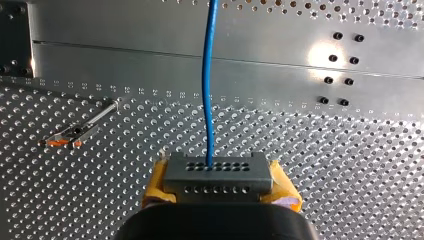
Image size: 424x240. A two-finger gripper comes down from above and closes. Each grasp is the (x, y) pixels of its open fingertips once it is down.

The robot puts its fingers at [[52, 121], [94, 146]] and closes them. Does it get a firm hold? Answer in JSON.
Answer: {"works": true}

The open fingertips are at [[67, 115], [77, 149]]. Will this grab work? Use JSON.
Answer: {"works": true}

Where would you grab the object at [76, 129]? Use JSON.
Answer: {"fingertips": [[72, 110], [81, 155]]}

